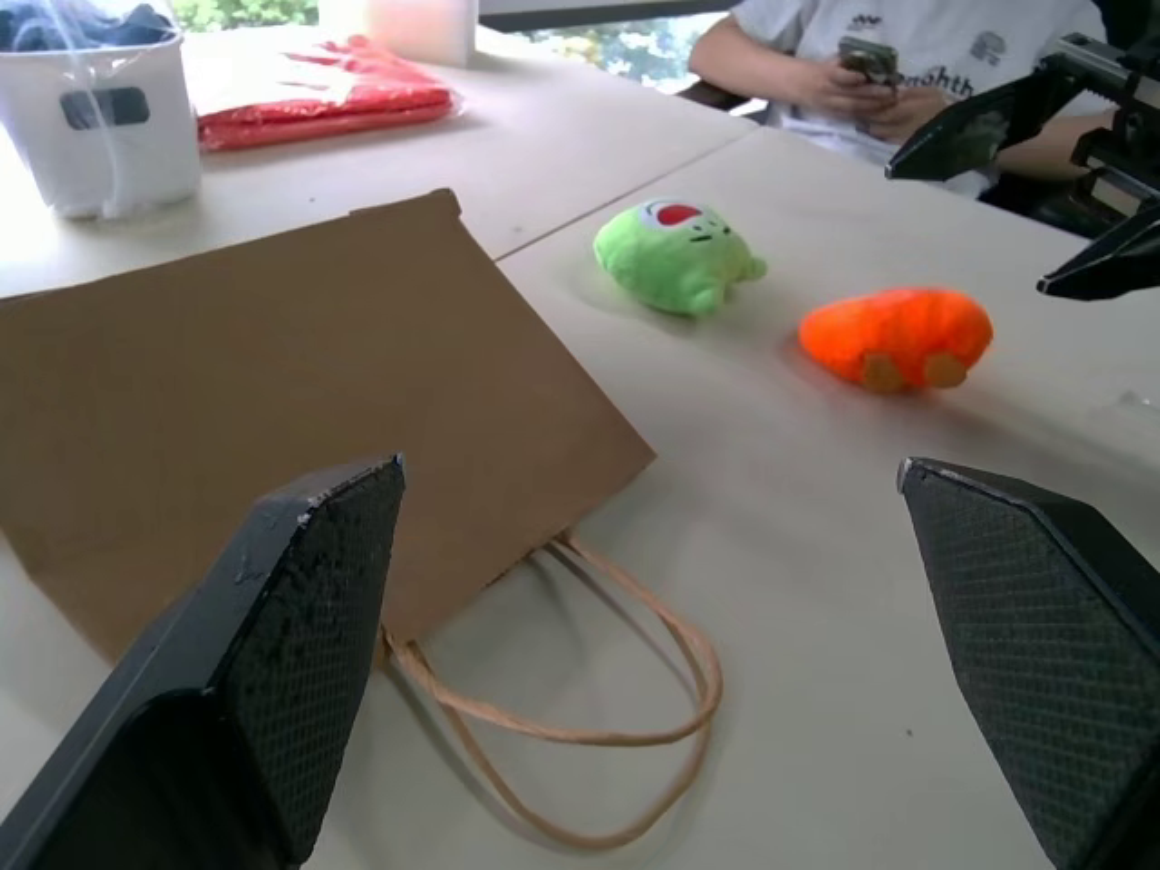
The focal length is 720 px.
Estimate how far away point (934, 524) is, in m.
0.09
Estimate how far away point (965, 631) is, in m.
0.09
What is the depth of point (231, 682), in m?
0.06
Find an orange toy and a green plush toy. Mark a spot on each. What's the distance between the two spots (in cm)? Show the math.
Orange toy: at (896, 339), depth ~ 36.8 cm
Green plush toy: at (671, 252), depth ~ 39.9 cm
Offset across the image ~ 12.4 cm
Depth offset = 39.9 - 36.8 = 3.1 cm
Distance = sqrt(offset across the image**2 + depth offset**2) = sqrt(12.4**2 + 3.1**2) = 12.8 cm
